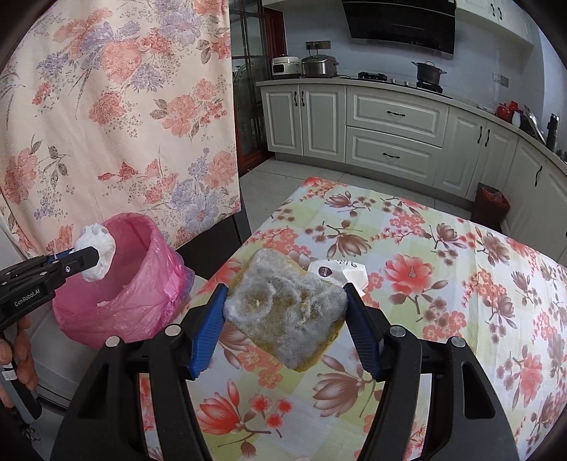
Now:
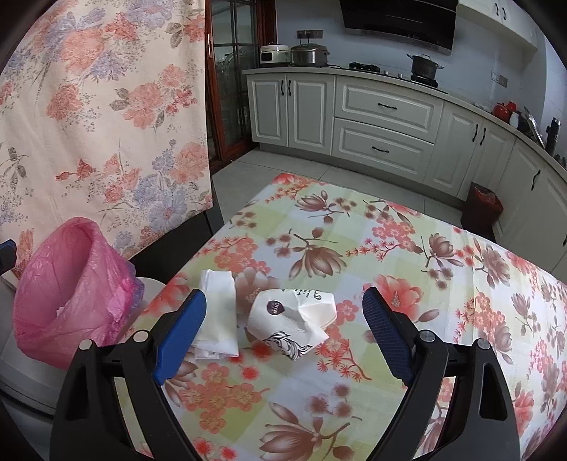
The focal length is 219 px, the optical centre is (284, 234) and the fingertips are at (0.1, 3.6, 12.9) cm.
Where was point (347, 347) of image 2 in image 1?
[377, 307]
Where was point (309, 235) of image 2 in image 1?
[339, 226]
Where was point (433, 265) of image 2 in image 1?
[441, 247]
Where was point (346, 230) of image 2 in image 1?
[368, 221]
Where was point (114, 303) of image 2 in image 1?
[169, 285]
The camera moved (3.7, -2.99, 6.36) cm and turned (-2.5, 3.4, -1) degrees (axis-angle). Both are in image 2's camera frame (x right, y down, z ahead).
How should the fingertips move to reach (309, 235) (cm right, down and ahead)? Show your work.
Match in image 1: (339, 226)
Lens distortion: small
With the camera's turn undone = (339, 226) rotated by (2.5, -3.4, 1) degrees = (326, 217)
Disparity in y = 217 - 235 = -18 px
Pixels from centre = 217 - 234 = -17 px
Depth = (focal length * move down - pixels from centre * move ahead) / disparity = (219 * (-2.99) - (-17) * 6.36) / (-18) = (-654.81 - (-108.12)) / (-18) = -546.69 / (-18) = 30.4 cm
Right of the camera = (x - centre x) * depth / focal length = (309 - 284) * 30.4 / 219 = 3.5 cm
Down from the camera = (y - centre y) * depth / focal length = (235 - 234) * 30.4 / 219 = 0.1 cm
From the fingertips = (right, down, depth) - fingertips = (3.5, 0.1, 30.4) - (0.1, 3.6, 12.9) = (3.4, -3.5, 17.5) cm
Between the fingers? no
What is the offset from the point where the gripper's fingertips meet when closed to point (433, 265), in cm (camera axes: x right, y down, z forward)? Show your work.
Match in image 1: (441, 247)
Lens distortion: too large to triangulate
Depth by eye ≈ 25.1 cm
Right of the camera ≈ 20.7 cm
Down from the camera ≈ 4.3 cm
From the fingertips = (right, down, depth) - fingertips = (20.7, 4.3, 25.1) - (0.1, 3.6, 12.9) = (20.6, 0.7, 12.2) cm
Between the fingers? no
